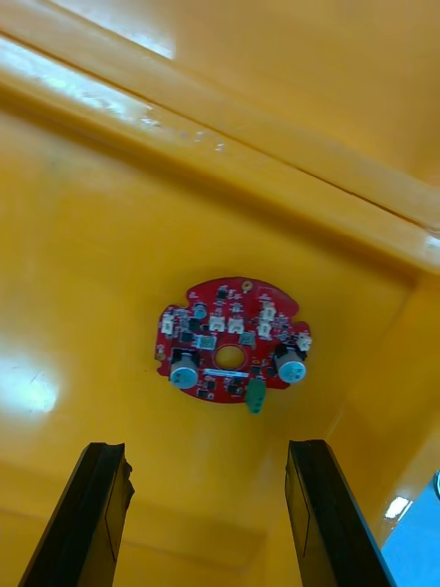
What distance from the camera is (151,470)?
0.25 meters

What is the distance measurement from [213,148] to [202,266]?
81 millimetres

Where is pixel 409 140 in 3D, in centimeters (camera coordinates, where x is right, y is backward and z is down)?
(10.9, -19.6, -7.9)

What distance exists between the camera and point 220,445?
0.813ft

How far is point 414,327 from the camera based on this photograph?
212mm

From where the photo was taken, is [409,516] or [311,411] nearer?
[311,411]

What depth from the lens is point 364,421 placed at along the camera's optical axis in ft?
0.73

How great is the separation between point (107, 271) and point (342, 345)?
0.15 metres

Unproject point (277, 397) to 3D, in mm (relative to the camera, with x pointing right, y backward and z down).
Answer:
(44, -239, 75)

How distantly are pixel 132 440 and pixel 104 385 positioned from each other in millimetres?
46

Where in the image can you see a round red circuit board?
[233, 338]

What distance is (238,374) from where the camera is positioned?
227mm

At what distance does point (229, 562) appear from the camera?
28.3 cm

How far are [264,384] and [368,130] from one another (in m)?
0.16

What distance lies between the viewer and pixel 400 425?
0.20 meters

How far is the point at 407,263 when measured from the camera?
16.7 cm

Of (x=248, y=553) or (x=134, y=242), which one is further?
(x=248, y=553)

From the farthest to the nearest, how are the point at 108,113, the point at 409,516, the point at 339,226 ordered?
the point at 409,516, the point at 339,226, the point at 108,113
